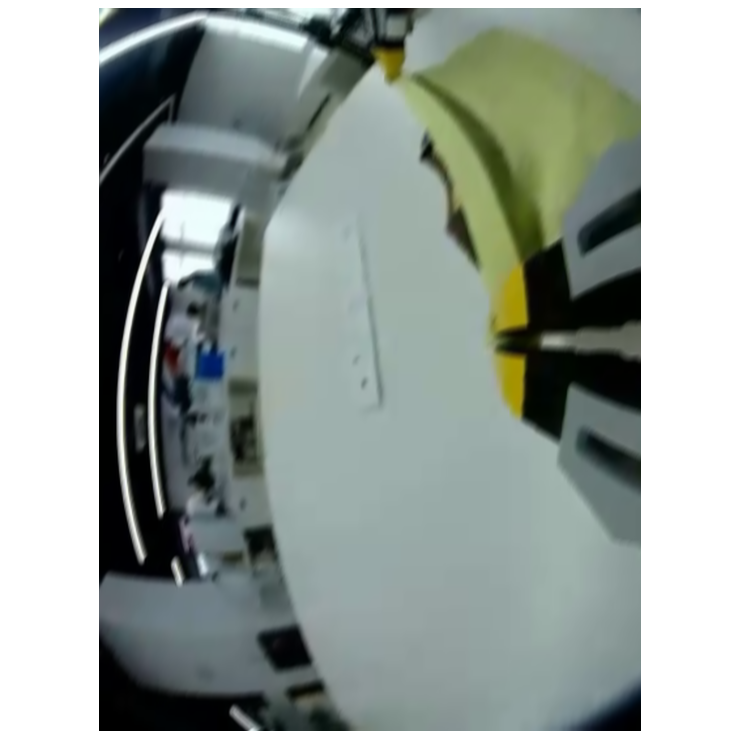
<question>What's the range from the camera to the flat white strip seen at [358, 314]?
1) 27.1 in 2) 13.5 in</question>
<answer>2</answer>
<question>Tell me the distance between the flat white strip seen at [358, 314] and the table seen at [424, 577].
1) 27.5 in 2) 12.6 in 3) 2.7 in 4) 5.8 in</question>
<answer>2</answer>
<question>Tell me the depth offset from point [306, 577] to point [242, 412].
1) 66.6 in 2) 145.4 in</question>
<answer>2</answer>
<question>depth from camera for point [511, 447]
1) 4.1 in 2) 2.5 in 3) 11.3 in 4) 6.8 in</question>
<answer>4</answer>
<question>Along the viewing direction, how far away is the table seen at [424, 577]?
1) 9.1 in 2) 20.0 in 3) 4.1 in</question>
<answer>1</answer>
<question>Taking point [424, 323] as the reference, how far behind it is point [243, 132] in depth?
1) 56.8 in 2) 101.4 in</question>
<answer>2</answer>
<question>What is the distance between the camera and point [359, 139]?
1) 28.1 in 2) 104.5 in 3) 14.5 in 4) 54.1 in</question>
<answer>3</answer>
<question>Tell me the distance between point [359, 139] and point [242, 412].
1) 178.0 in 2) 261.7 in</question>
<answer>1</answer>
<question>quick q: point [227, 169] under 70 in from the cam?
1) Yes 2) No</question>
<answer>2</answer>
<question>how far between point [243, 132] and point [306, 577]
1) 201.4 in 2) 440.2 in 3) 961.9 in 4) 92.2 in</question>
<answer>1</answer>
